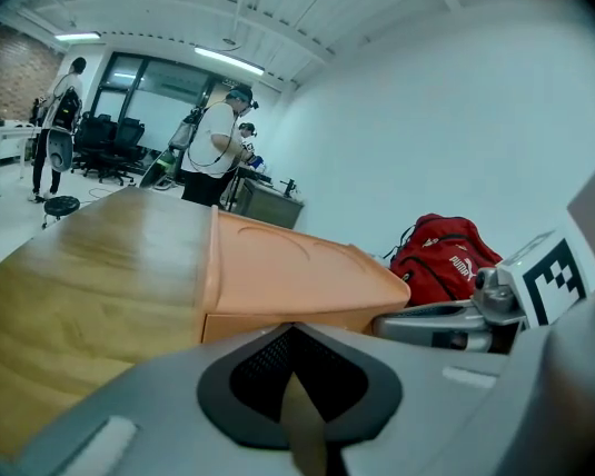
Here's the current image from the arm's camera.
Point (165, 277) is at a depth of 6.1 inches.
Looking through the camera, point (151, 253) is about 6.9 inches away.
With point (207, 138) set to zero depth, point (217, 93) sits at 63.8 inches.
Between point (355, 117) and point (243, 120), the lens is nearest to point (355, 117).
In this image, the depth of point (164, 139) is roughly 102.2 inches.
